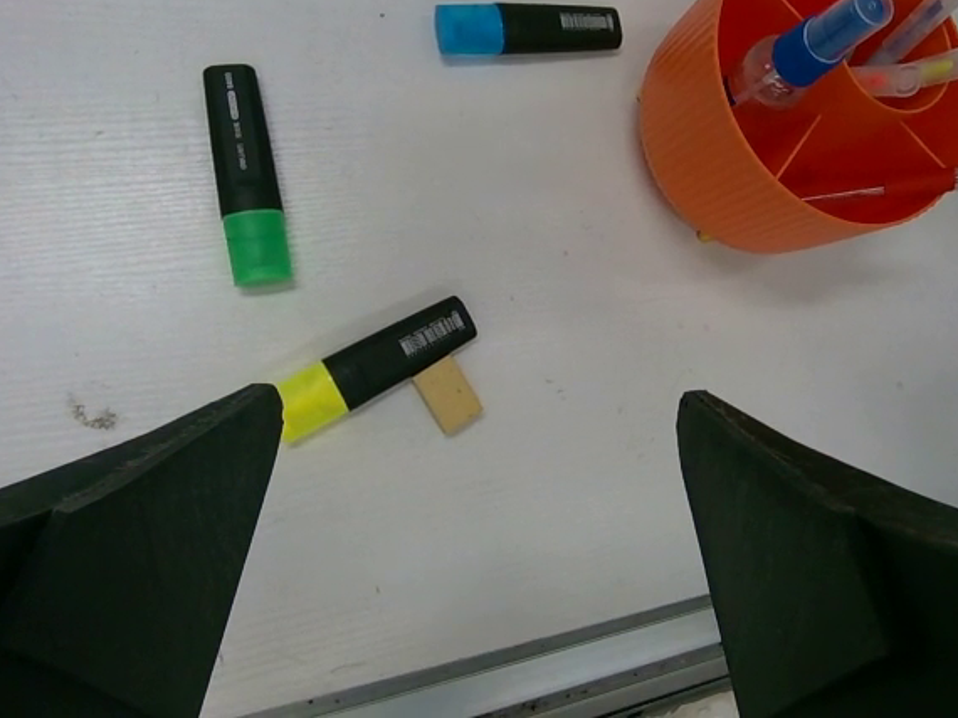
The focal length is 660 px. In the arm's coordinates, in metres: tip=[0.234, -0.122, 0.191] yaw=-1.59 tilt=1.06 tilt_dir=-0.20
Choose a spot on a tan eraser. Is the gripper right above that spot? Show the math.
Tan eraser: pixel (447, 395)
Going straight down, the gripper lands at: (377, 413)
Offset right in the picture ≈ 0.033 m
Offset up in the picture ≈ 0.008 m
Picture right, in the arm's axes = (cos(yaw), sin(yaw)) = (cos(-1.59), sin(-1.59)) = (-0.019, -1.000)
Picture up, in the arm's axes = (-sin(yaw), cos(yaw)) = (1.000, -0.019)
Move = offset right · picture right + offset up · picture up = 0.033 · (-0.019, -1.000) + 0.008 · (1.000, -0.019) = (0.007, -0.033) m
New position = tip + move = (0.234, -0.122) + (0.007, -0.033) = (0.241, -0.155) m
Length of the move = √(0.007² + (-0.033)²) = 0.034 m
Lined up (within 0.02 m)? 0.034 ≥ 0.02, so no
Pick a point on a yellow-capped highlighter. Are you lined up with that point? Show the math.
Yellow-capped highlighter: pixel (377, 367)
Going straight down, the gripper lands at: (377, 413)
Offset right in the picture ≈ -0.002 m
Offset up in the picture ≈ 0.020 m
Picture right, in the arm's axes = (cos(yaw), sin(yaw)) = (cos(-1.59), sin(-1.59)) = (-0.019, -1.000)
Picture up, in the arm's axes = (-sin(yaw), cos(yaw)) = (1.000, -0.019)
Move = offset right · picture right + offset up · picture up = -0.002 · (-0.019, -1.000) + 0.020 · (1.000, -0.019) = (0.020, 0.002) m
New position = tip + move = (0.234, -0.122) + (0.020, 0.002) = (0.254, -0.120) m
Length of the move = √(0.020² + 0.002²) = 0.02010 m
Lined up (within 0.02 m)? 0.02010 ≥ 0.02, so no
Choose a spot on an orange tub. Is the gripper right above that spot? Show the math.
Orange tub: pixel (733, 189)
Going straight down, the gripper lands at: (377, 413)
Offset right in the picture ≈ 0.150 m
Offset up in the picture ≈ 0.102 m
Picture right, in the arm's axes = (cos(yaw), sin(yaw)) = (cos(-1.59), sin(-1.59)) = (-0.019, -1.000)
Picture up, in the arm's axes = (-sin(yaw), cos(yaw)) = (1.000, -0.019)
Move = offset right · picture right + offset up · picture up = 0.150 · (-0.019, -1.000) + 0.102 · (1.000, -0.019) = (0.099, -0.152) m
New position = tip + move = (0.234, -0.122) + (0.099, -0.152) = (0.333, -0.274) m
Length of the move = √(0.099² + (-0.152)²) = 0.181 m
Lined up (within 0.02 m)? 0.181 ≥ 0.02, so no
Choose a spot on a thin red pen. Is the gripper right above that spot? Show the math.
Thin red pen: pixel (918, 184)
Going straight down, the gripper lands at: (377, 413)
Offset right in the picture ≈ 0.239 m
Offset up in the picture ≈ 0.108 m
Picture right, in the arm's axes = (cos(yaw), sin(yaw)) = (cos(-1.59), sin(-1.59)) = (-0.019, -1.000)
Picture up, in the arm's axes = (-sin(yaw), cos(yaw)) = (1.000, -0.019)
Move = offset right · picture right + offset up · picture up = 0.239 · (-0.019, -1.000) + 0.108 · (1.000, -0.019) = (0.103, -0.241) m
New position = tip + move = (0.234, -0.122) + (0.103, -0.241) = (0.337, -0.363) m
Length of the move = √(0.103² + (-0.241)²) = 0.262 m
Lined up (within 0.02 m)? 0.262 ≥ 0.02, so no
